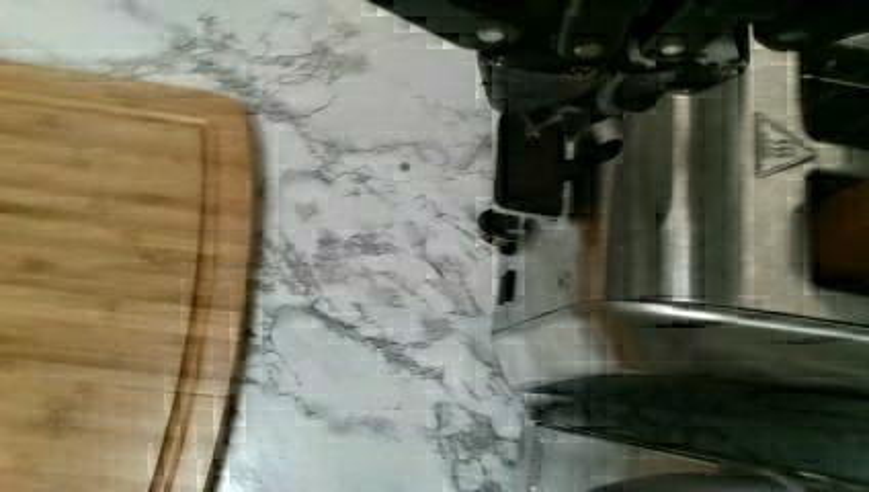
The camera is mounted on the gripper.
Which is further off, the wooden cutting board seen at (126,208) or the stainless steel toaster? the wooden cutting board
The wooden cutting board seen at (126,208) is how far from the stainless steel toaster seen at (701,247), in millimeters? 287 millimetres
